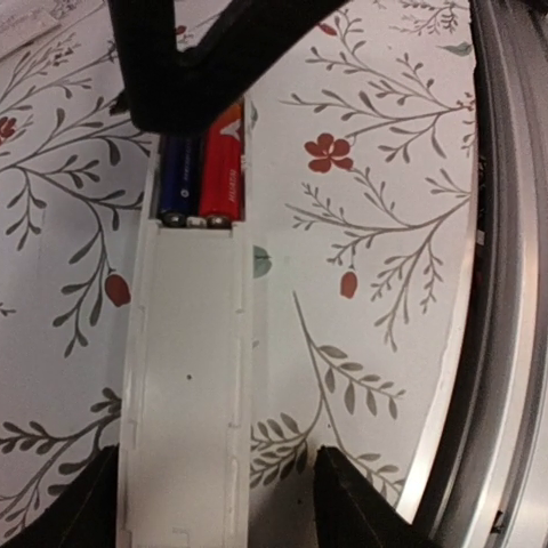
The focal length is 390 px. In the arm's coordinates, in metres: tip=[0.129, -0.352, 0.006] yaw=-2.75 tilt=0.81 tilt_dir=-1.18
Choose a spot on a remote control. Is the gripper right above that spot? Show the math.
Remote control: at (188, 388)
Where the gripper would land: (220, 465)
Offset right in the picture: about -0.007 m
Offset up in the picture: about 0.019 m
Picture right, in the arm's axes = (cos(yaw), sin(yaw)) = (cos(-2.75), sin(-2.75)) = (-0.924, -0.382)
Picture up, in the arm's axes = (-sin(yaw), cos(yaw)) = (0.382, -0.924)
Move = offset right * picture right + offset up * picture up = -0.007 * (-0.924, -0.382) + 0.019 * (0.382, -0.924) = (0.014, -0.015) m
Target = tip + move = (0.129, -0.352) + (0.014, -0.015) = (0.143, -0.367) m
Length of the move = sqrt(0.014^2 + (-0.015)^2) = 0.021 m
Lined up (within 0.02 m)? 0.021 >= 0.02, so no
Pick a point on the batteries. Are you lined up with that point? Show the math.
Batteries: at (206, 183)
Where the gripper would land: (220, 465)
Offset right in the picture: about -0.003 m
Offset up in the picture: about 0.072 m
Picture right, in the arm's axes = (cos(yaw), sin(yaw)) = (cos(-2.75), sin(-2.75)) = (-0.924, -0.382)
Picture up, in the arm's axes = (-sin(yaw), cos(yaw)) = (0.382, -0.924)
Move = offset right * picture right + offset up * picture up = -0.003 * (-0.924, -0.382) + 0.072 * (0.382, -0.924) = (0.030, -0.065) m
Target = tip + move = (0.129, -0.352) + (0.030, -0.065) = (0.159, -0.417) m
Length of the move = sqrt(0.030^2 + (-0.065)^2) = 0.072 m
Lined up (within 0.02 m)? 0.072 >= 0.02, so no
